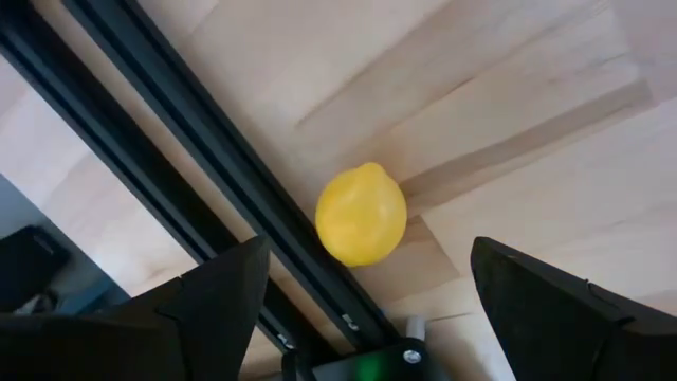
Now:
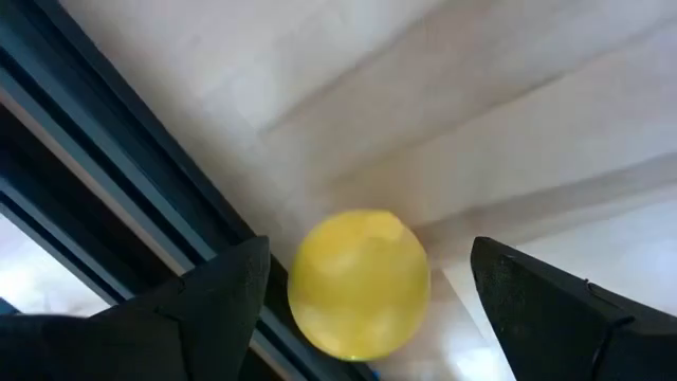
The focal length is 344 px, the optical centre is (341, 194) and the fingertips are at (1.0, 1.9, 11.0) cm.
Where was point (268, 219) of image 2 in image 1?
[301, 184]
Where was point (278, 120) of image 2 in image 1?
[307, 115]
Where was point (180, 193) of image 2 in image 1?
[245, 166]
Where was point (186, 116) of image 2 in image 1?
[249, 117]
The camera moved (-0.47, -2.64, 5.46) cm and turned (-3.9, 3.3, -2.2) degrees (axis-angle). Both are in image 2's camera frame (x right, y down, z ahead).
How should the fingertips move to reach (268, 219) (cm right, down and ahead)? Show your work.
Match in image 1: (301, 184)
Lens distortion: small
Corrected for the turn = (301, 184) rotated by (3.9, -3.3, 2.2) degrees = (281, 158)
Shift in y = 158 - 219 = -61 px
Pixels from centre = 158 - 194 = -36 px
Depth = (focal length * move down - pixels from centre * move ahead) / shift = (344 * (-2.64) - (-36) * 5.46) / (-61) = (-908.16 - (-196.56)) / (-61) = -711.6 / (-61) = 11.7 cm
Right of the camera = (x - centre x) * depth / focal length = (268 - 341) * 11.7 / 344 = -2.5 cm
Down from the camera = (y - centre y) * depth / focal length = (219 - 194) * 11.7 / 344 = 0.9 cm
From the fingertips = (right, down, depth) - fingertips = (-2.5, 0.9, 11.7) - (1.0, 1.9, 11.0) = (-3.5, -1.0, 0.7) cm
Would closing now pinch that exact spot? maybe
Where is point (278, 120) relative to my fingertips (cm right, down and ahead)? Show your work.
Match in image 1: (307, 115)
Lens distortion: small
Corrected for the turn = (307, 115) rotated by (3.9, -3.3, 2.2) degrees = (290, 88)
Shift in y = 88 - 120 = -32 px
Pixels from centre = 88 - 194 = -106 px
Depth = (focal length * move down - pixels from centre * move ahead) / shift = (344 * (-2.64) - (-106) * 5.46) / (-32) = (-908.16 - (-578.76)) / (-32) = -329.4 / (-32) = 10.3 cm
Right of the camera = (x - centre x) * depth / focal length = (278 - 341) * 10.3 / 344 = -1.9 cm
Down from the camera = (y - centre y) * depth / focal length = (120 - 194) * 10.3 / 344 = -2.2 cm
From the fingertips = (right, down, depth) - fingertips = (-1.9, -2.2, 10.3) - (1.0, 1.9, 11.0) = (-2.9, -4.1, -0.7) cm
Would closing now pinch that exact spot? no
